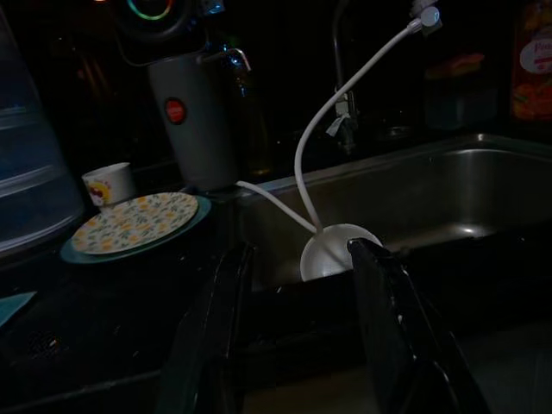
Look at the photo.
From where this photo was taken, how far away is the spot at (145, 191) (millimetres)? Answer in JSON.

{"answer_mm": 707}

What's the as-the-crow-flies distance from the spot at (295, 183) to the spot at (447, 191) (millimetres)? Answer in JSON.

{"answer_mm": 303}

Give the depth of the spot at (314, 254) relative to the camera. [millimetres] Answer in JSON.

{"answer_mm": 639}

